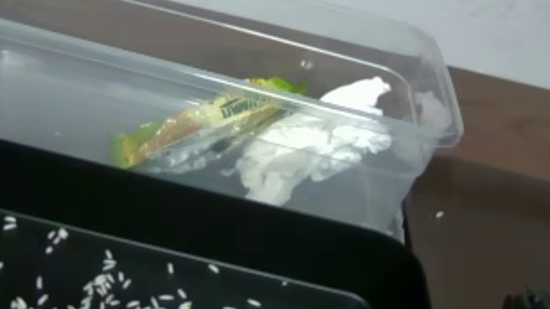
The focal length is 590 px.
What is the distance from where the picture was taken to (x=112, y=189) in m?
0.305

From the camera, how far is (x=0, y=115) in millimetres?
314

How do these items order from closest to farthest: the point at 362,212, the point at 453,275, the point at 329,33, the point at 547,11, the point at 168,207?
the point at 168,207 → the point at 362,212 → the point at 453,275 → the point at 329,33 → the point at 547,11

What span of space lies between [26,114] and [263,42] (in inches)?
6.59

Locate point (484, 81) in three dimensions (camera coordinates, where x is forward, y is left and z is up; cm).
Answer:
(61.5, -21.6, 7.6)

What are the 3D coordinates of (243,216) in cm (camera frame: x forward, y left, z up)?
(31.2, 1.7, -3.2)

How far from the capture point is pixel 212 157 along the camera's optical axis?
0.316 metres

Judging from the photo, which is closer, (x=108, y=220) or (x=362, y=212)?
(x=108, y=220)

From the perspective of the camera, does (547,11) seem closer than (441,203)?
No

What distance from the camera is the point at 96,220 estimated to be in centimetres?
31.2

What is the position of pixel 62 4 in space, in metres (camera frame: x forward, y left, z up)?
(0.400, 0.152, 0.107)

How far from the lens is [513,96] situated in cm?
60.3

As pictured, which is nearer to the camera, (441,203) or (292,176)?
(292,176)

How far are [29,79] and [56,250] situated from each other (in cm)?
9.0

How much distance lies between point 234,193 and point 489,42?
0.398m

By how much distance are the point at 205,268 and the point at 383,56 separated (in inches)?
7.23

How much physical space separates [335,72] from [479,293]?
0.167 meters

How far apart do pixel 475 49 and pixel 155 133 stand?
42.2cm

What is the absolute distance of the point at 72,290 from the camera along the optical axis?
0.928 ft

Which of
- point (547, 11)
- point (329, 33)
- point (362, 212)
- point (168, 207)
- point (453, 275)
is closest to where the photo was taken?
point (168, 207)

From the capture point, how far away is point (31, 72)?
293 mm

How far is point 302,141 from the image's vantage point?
0.301 metres

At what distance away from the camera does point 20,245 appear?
0.968 feet
